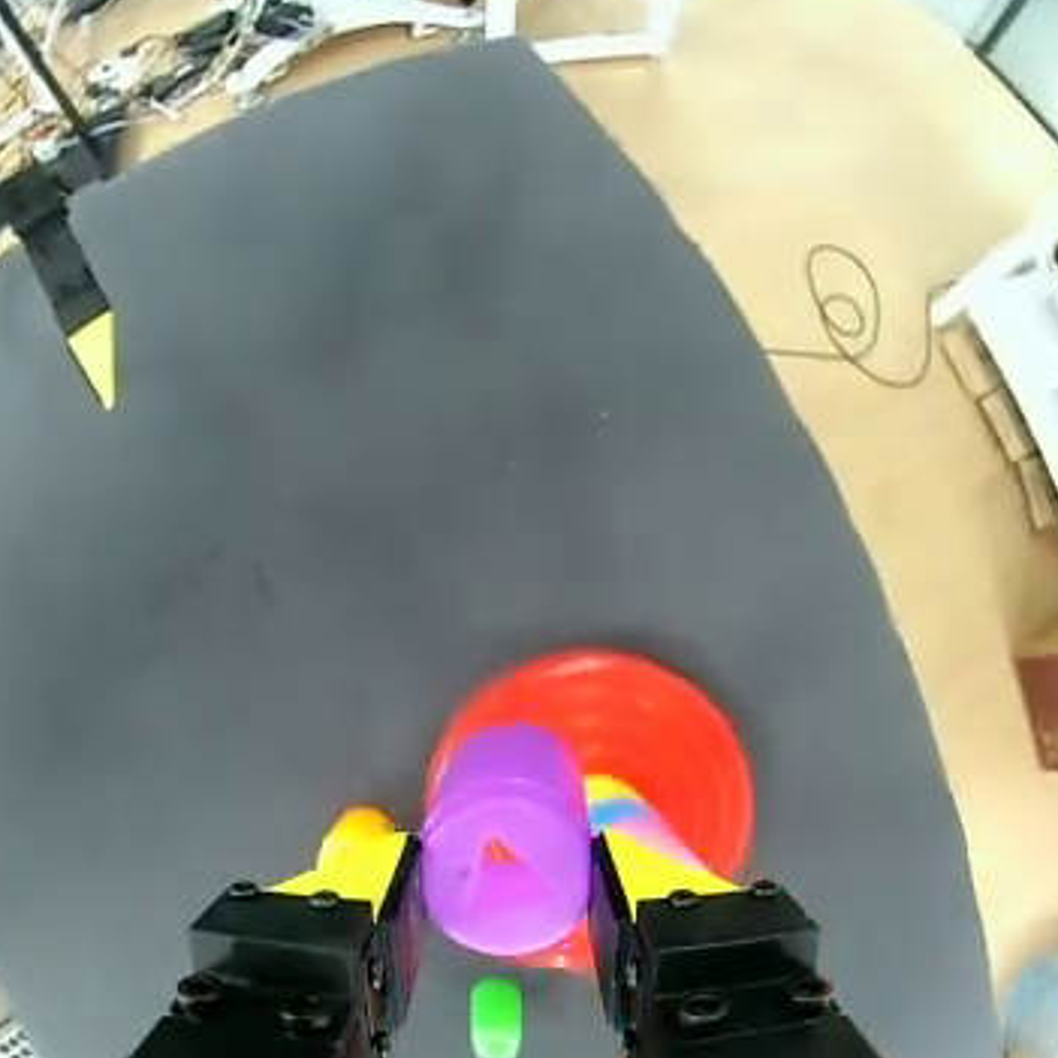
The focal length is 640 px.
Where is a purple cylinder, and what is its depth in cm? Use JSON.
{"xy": [507, 827], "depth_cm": 10.4}
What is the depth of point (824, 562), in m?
0.349
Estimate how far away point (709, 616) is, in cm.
34.3
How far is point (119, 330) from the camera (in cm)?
34.4
